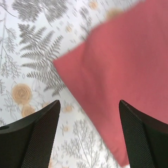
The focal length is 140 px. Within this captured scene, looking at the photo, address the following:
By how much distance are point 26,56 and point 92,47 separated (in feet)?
0.437

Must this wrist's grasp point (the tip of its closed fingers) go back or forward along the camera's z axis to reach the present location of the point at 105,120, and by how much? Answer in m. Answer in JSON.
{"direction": "forward", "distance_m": 0.093}

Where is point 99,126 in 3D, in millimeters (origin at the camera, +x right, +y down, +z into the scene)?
(28, 76, 245)

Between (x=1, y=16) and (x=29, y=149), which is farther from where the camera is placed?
(x=1, y=16)

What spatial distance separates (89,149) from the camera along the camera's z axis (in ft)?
0.907

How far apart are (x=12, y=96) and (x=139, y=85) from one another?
0.807 feet

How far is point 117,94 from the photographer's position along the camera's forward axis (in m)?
0.237

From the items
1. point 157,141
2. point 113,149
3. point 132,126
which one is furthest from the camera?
point 113,149

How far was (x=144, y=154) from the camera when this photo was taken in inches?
3.01

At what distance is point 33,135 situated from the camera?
0.083m

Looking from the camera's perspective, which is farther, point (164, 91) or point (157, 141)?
point (164, 91)

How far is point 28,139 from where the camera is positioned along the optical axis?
0.252ft

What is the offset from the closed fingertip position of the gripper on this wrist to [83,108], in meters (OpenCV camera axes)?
(-0.007, 0.023, 0.100)

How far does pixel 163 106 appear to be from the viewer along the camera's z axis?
238 mm

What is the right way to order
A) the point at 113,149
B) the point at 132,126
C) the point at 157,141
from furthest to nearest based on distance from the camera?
the point at 113,149 → the point at 132,126 → the point at 157,141

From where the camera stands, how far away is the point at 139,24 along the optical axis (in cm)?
23.4

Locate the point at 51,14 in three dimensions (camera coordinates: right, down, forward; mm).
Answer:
(-64, -135, 271)

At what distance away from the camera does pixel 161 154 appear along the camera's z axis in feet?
0.195

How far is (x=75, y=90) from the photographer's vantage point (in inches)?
9.80

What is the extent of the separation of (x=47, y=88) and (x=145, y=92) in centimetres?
18.6

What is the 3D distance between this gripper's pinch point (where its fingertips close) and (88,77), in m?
0.101

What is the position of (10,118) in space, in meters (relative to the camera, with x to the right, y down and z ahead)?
(-0.149, 0.069, 0.282)

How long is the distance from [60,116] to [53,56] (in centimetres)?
11.9

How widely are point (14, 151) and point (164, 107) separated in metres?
0.249

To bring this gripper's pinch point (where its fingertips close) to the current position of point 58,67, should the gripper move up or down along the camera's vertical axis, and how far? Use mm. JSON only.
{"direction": "up", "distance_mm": 52}

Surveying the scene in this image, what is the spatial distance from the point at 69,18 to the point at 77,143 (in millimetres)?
248

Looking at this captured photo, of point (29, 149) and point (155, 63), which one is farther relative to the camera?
point (155, 63)
